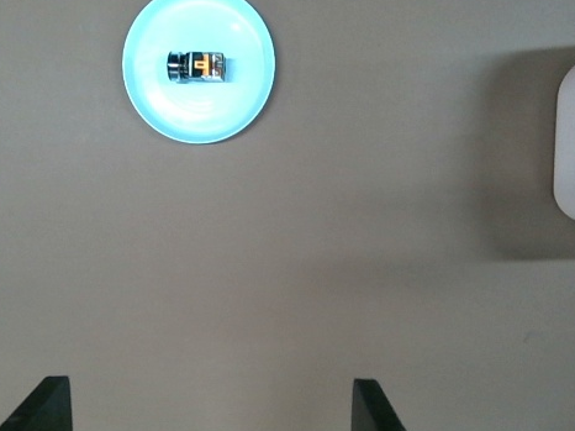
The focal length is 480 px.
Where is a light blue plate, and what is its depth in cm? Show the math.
Position in the image: (195, 17)
Edge pixels: (122, 64), (274, 64)
Apparent size = 274 - 122 = 152 px
Actual size ~ 18.5 cm
Distance from the camera = focal length * actual size / apparent size = 480 * 18.5 / 152 = 58.4 cm
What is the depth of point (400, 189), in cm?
60.0
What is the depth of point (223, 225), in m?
0.622
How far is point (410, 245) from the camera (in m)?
0.611
